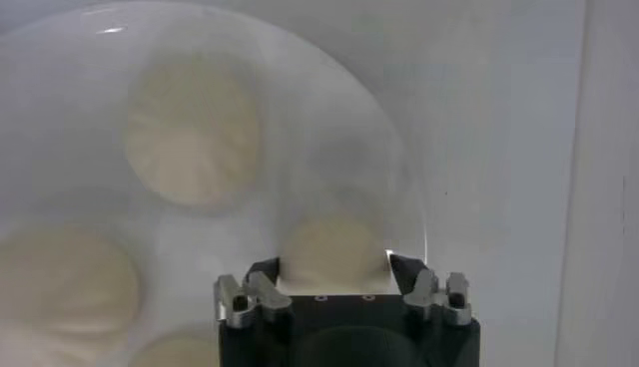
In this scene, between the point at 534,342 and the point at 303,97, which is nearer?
the point at 303,97

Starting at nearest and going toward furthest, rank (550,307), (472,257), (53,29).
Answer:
(53,29)
(472,257)
(550,307)

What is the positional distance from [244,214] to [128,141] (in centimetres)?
8.3

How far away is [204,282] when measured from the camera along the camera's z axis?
0.22 m

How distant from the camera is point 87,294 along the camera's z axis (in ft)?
0.64

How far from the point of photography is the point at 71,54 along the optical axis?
0.18 metres

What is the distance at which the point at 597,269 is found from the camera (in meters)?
0.31

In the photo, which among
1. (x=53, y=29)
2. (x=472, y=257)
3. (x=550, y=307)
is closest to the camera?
(x=53, y=29)

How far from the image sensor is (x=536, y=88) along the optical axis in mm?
298

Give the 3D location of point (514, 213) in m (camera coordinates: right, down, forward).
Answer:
(0.176, 0.022, 0.298)

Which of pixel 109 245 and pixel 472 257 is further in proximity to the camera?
pixel 472 257

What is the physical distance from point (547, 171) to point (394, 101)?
0.566 ft

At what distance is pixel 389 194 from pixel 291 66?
0.12 m

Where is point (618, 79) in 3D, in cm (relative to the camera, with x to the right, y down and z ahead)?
(27.7, -10.3, 30.4)

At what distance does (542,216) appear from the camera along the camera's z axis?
31.0 centimetres

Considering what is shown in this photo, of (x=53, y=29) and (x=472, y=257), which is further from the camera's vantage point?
(x=472, y=257)

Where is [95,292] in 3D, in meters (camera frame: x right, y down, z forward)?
(-0.137, 0.063, 0.197)

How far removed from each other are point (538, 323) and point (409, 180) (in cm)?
20.8

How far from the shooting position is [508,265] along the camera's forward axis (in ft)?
0.98

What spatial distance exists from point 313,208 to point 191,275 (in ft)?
0.30

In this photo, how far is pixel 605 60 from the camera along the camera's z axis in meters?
0.31

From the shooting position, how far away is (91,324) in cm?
19.7

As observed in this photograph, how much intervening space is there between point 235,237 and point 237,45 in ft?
0.41
